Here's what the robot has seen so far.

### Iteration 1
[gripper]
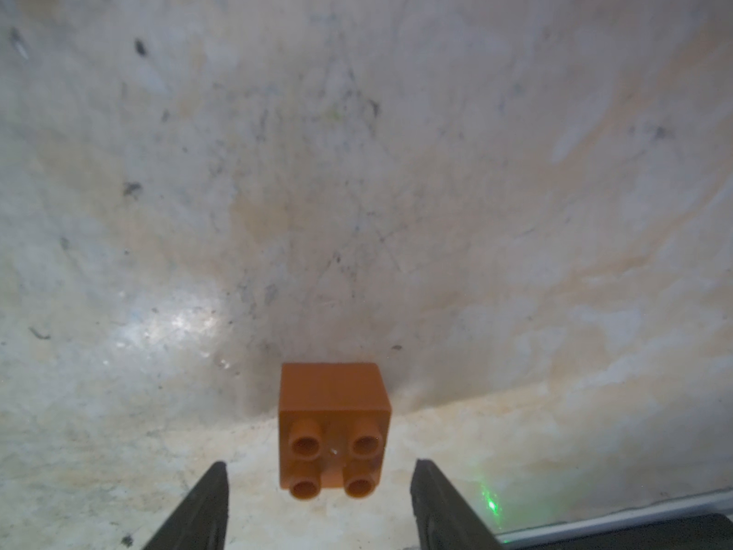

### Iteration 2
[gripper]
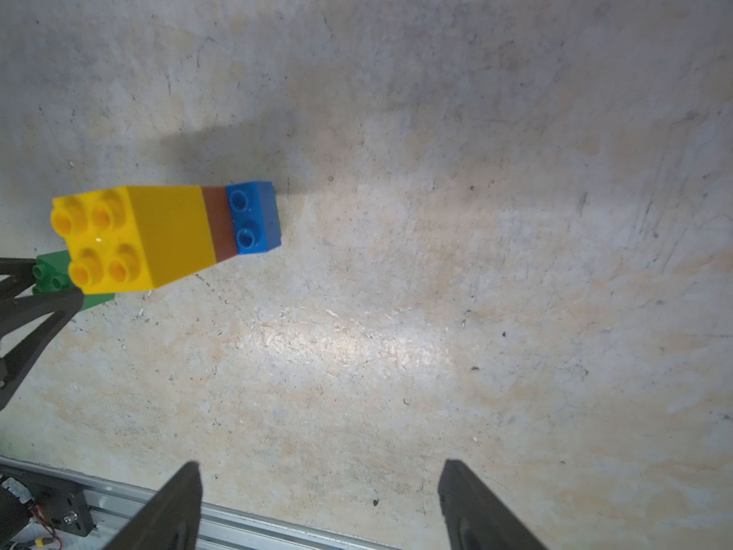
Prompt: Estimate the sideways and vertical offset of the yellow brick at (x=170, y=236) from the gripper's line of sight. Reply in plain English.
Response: 5.8 cm to the left and 5.4 cm up in the gripper's own frame.

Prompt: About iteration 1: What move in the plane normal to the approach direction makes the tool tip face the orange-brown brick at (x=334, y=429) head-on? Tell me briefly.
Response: Roughly 0.2 cm to the right and 1.7 cm up.

